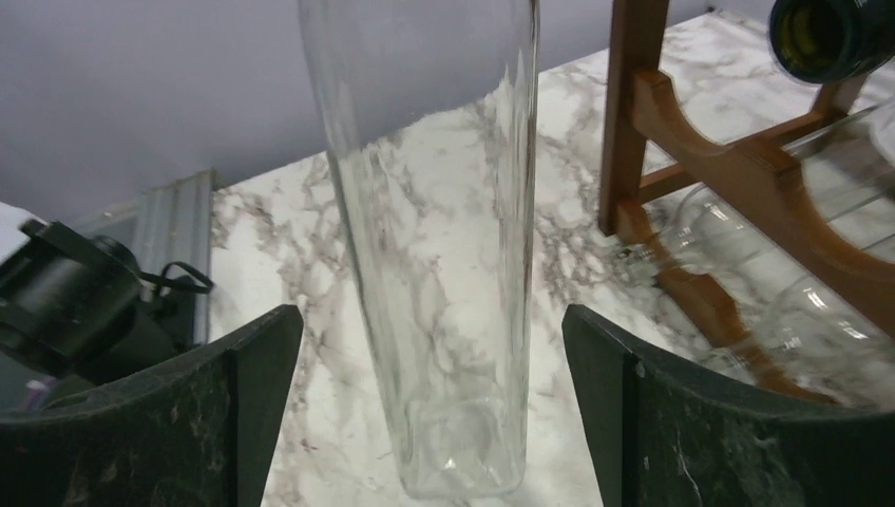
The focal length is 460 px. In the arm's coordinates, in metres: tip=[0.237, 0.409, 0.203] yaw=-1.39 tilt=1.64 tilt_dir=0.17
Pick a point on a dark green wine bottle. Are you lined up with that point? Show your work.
Dark green wine bottle: at (831, 36)
Going straight down, the gripper lands at: (491, 493)
Offset right in the picture: about 0.108 m
Offset up in the picture: about 0.023 m
Picture right, in the arm's axes = (cos(yaw), sin(yaw)) = (cos(-1.39), sin(-1.39)) = (0.180, -0.984)
Picture up, in the arm's axes = (-sin(yaw), cos(yaw)) = (0.984, 0.180)
Move = offset right * picture right + offset up * picture up = 0.108 * (0.180, -0.984) + 0.023 * (0.984, 0.180) = (0.042, -0.102) m
New position = tip + move = (0.237, 0.409) + (0.042, -0.102) = (0.279, 0.307) m
Distance to move = sqrt(0.042^2 + (-0.102)^2) = 0.110 m
Lined up (within 0.02 m)? 0.110 >= 0.02, so no
